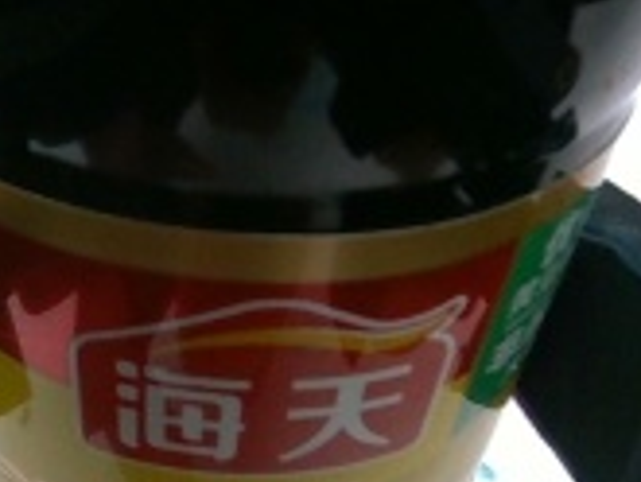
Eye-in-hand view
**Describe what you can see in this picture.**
A blurry close-up shows a dark, glossy bottle with a red, gold and cream label bearing large white Chinese characters and a green strip on the right, with a dark object against a bright background behind it.

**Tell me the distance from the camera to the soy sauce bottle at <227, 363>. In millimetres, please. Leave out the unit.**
76

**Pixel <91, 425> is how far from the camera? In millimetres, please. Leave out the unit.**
73

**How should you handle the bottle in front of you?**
Grip it firmly around its body and keep it upright, since its glossy surface could be slippery.

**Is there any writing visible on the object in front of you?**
Yes, there is writing on its label.

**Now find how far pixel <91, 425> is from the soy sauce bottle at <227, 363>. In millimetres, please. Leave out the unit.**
13

